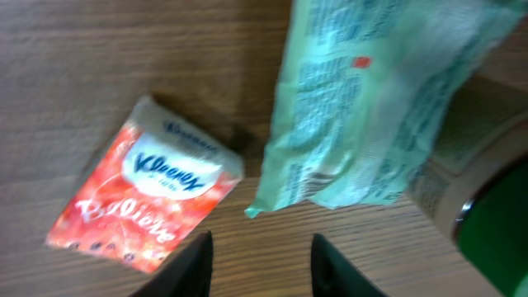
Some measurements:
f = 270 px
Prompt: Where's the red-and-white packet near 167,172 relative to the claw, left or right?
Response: left

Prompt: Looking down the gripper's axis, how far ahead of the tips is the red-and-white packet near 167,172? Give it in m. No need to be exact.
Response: 0.02 m

